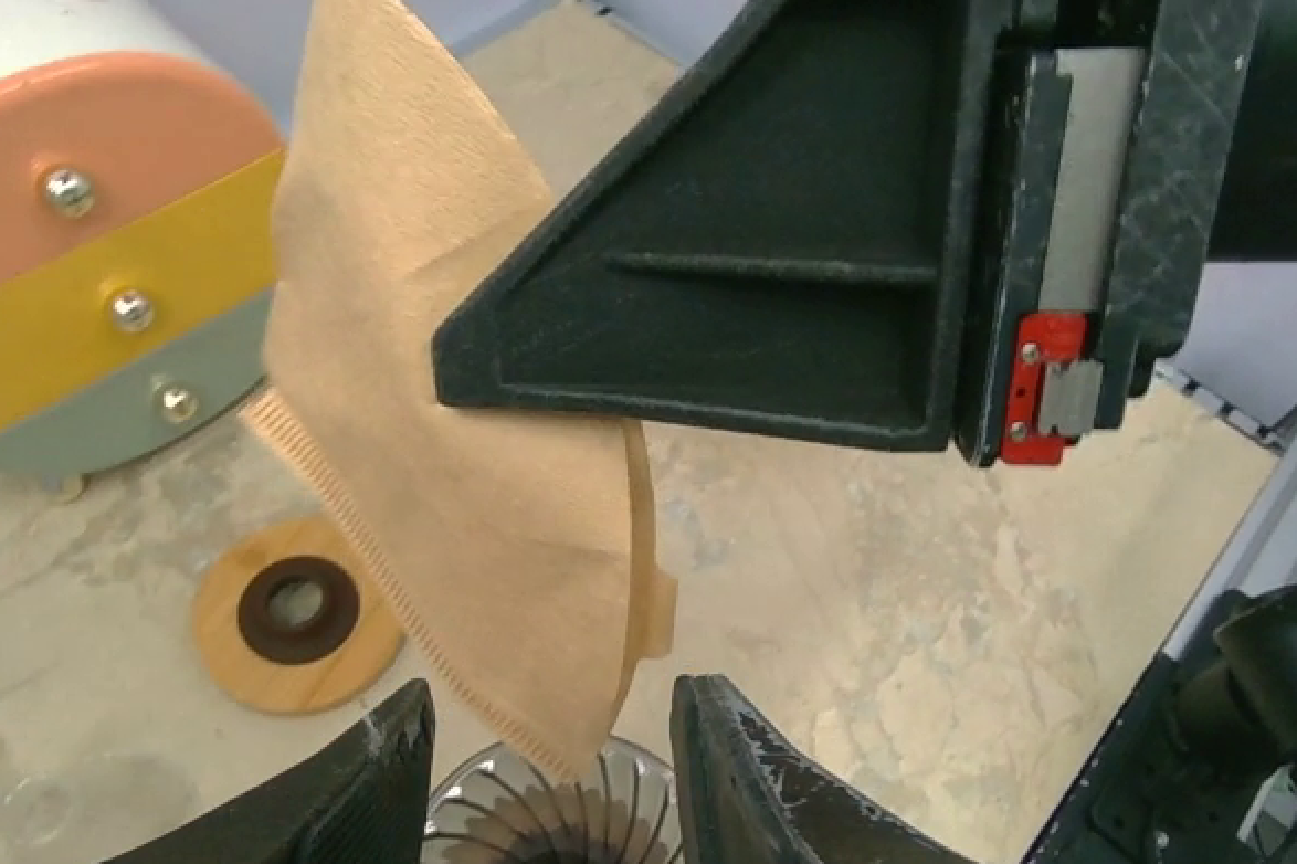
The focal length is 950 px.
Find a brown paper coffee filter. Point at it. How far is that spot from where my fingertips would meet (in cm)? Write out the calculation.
Where the fingertips would meet: at (571, 696), depth ~ 14.8 cm
Brown paper coffee filter: at (487, 502), depth ~ 16.7 cm
Ahead = object depth - fingertip depth = 16.7 - 14.8 = 1.9 cm
Right of the fingertips ~ -1.6 cm
Down from the fingertips ~ -3.1 cm
Distance = sqrt(ahead**2 + right**2 + down**2) = sqrt(1.9**2 + (-1.6)**2 + (-3.1)**2) = 4.0 cm
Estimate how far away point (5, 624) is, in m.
0.533
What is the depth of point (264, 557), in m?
0.555
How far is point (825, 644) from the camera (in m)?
0.573
